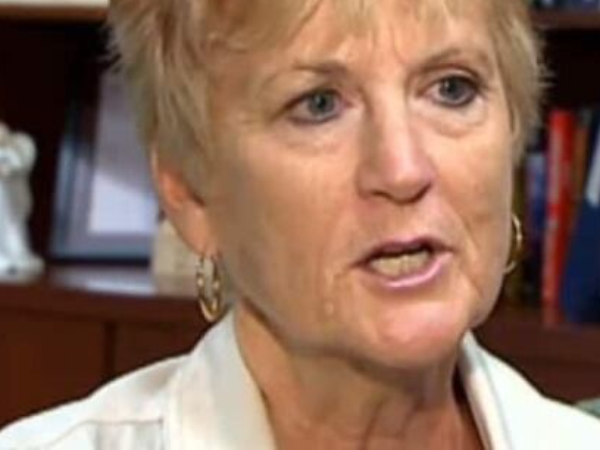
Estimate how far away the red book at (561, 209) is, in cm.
231.2
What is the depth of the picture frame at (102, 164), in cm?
271.7
